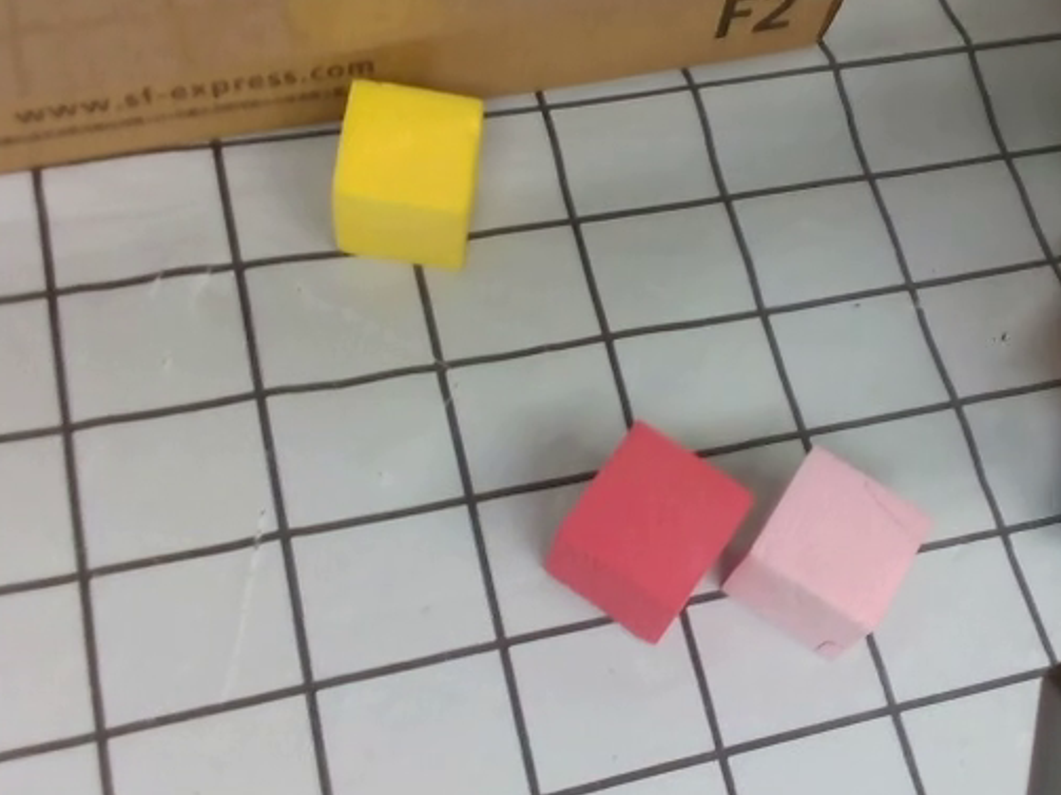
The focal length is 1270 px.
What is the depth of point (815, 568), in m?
0.311
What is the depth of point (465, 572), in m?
0.332
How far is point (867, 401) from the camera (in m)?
0.371
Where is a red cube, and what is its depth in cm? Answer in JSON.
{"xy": [659, 515], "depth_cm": 30.9}
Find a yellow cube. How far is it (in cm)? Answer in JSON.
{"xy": [406, 171], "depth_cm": 33.6}
